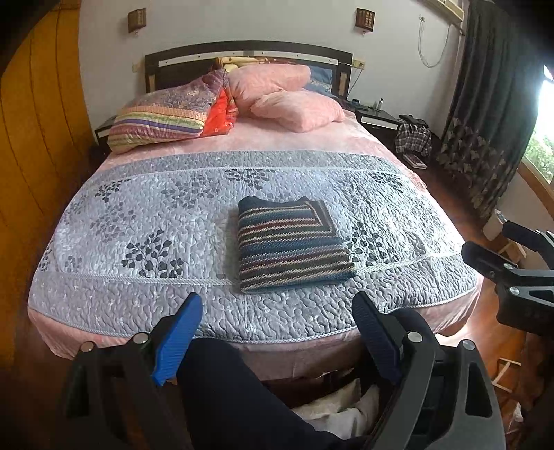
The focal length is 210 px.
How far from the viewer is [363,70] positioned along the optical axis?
61.55 inches

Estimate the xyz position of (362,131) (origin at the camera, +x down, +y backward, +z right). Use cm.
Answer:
(-73.8, -130.0, 60.4)

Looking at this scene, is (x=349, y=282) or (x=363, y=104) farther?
(x=363, y=104)

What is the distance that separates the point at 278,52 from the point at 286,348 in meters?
2.11

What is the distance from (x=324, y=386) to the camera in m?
0.67

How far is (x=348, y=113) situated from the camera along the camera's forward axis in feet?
4.96

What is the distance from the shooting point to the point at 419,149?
2046mm

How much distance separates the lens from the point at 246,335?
388 mm

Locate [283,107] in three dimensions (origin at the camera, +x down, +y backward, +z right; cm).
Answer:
(-69.8, -101.1, 3.6)

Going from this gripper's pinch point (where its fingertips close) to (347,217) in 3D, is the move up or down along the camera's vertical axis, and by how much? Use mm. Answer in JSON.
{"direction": "up", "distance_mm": 90}

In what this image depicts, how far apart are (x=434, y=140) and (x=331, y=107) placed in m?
1.98

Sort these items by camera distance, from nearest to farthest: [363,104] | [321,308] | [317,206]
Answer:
[321,308], [317,206], [363,104]

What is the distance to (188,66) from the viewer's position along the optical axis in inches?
52.14

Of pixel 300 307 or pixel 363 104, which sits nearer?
pixel 300 307

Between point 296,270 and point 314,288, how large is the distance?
7.0 cm

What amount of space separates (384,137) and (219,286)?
2181 millimetres

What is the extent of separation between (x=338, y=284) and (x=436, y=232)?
507 mm

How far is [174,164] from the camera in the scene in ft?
2.59

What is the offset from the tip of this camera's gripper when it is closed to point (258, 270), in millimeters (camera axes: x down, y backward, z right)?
(41, -328, -41)

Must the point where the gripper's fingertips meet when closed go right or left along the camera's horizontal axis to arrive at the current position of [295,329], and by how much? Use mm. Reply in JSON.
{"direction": "right", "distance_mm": 37}

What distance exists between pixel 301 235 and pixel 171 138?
822 millimetres

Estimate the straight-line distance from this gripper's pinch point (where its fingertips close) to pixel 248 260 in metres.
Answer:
0.34

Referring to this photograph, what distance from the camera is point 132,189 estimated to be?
667mm

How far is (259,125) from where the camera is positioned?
3.689ft

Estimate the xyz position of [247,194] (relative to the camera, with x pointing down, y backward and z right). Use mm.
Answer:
(-136, -692, -99)

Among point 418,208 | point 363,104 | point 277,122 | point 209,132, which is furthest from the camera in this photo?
point 363,104

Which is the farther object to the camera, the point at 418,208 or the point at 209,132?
the point at 209,132
